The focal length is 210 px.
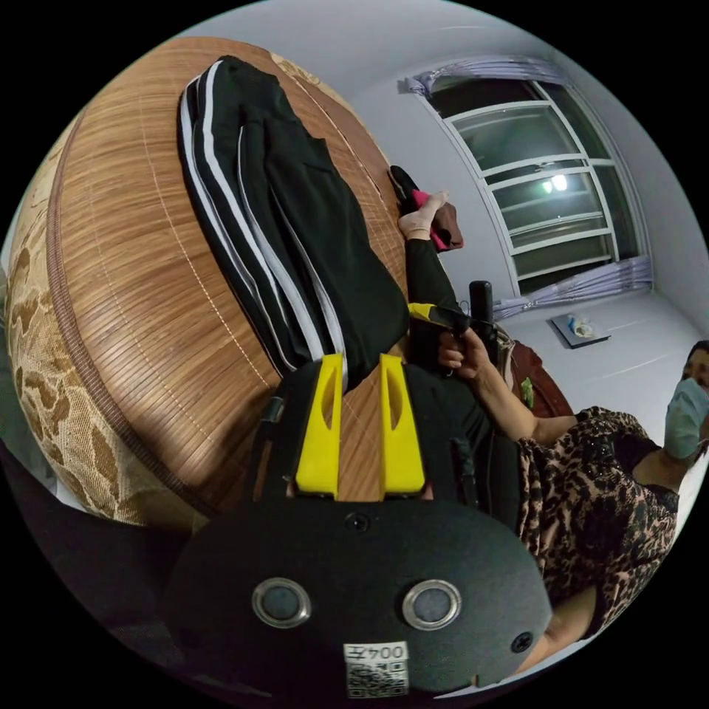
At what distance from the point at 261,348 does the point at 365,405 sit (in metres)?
0.174

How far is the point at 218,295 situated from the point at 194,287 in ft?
0.078

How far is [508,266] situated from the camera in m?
1.706

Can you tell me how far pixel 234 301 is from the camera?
168 millimetres

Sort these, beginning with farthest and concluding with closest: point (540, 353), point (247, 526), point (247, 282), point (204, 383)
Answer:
point (540, 353) → point (247, 282) → point (204, 383) → point (247, 526)

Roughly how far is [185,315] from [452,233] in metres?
0.976

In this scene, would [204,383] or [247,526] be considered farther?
[204,383]

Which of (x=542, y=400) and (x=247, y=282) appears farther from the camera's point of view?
(x=542, y=400)

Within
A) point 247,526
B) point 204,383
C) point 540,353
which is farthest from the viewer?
point 540,353

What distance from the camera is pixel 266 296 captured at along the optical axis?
170 mm

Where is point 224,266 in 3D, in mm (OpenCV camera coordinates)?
(-120, -87, 156)

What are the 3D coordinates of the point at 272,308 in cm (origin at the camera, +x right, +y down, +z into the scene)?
(-7.5, -4.8, 17.4)

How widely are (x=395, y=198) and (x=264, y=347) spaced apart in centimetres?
100.9

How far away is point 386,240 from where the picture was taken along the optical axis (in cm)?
53.6

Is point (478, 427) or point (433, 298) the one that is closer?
point (478, 427)

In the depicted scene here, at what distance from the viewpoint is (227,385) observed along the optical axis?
15.1 centimetres

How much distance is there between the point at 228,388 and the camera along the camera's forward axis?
0.152 meters

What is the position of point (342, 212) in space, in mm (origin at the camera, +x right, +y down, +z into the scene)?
(-23, -230, 273)

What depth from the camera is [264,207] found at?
0.568 ft

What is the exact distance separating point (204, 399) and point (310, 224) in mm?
223

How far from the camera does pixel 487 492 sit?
24.3 centimetres

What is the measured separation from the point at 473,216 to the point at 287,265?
224.7 centimetres

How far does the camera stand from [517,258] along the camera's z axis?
1680 millimetres
